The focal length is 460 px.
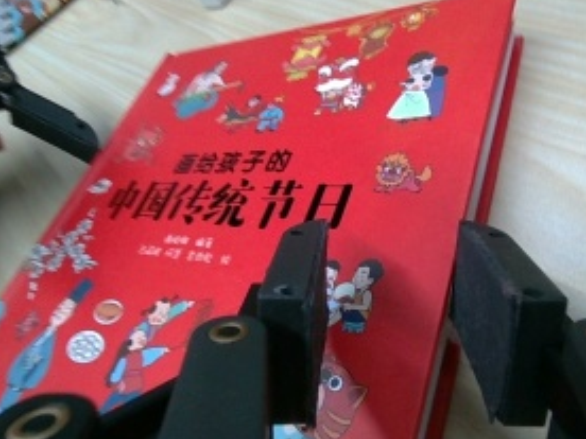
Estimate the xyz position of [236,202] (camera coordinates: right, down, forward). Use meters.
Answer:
(-0.018, -0.006, 0.158)

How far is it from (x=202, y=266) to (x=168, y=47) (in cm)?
17.9

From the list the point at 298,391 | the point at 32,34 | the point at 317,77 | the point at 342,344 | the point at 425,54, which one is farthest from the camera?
the point at 32,34

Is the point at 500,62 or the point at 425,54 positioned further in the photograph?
the point at 425,54

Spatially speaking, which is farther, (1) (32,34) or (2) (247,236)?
(1) (32,34)

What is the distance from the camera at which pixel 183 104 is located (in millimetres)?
213

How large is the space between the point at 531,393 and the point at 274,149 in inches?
4.73

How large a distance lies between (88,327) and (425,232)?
4.47 inches

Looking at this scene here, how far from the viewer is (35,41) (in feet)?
1.23

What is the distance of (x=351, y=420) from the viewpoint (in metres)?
0.09

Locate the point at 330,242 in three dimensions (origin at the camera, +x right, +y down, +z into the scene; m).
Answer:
(0.010, 0.006, 0.118)

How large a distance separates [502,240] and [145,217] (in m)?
0.14

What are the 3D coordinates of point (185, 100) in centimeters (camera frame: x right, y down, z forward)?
(-4.7, -5.4, 21.4)

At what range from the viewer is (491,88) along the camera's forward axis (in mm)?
124

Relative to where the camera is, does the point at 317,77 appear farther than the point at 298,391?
Yes

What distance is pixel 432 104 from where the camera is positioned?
0.439 ft

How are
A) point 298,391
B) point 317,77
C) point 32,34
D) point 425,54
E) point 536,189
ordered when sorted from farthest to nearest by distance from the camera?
point 32,34
point 317,77
point 425,54
point 536,189
point 298,391

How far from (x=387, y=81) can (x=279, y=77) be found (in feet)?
0.17

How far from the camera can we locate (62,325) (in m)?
0.16

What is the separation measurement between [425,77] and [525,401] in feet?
0.35

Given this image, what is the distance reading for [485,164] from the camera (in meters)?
0.13

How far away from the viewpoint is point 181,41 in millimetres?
273

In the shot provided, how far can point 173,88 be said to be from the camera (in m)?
0.23
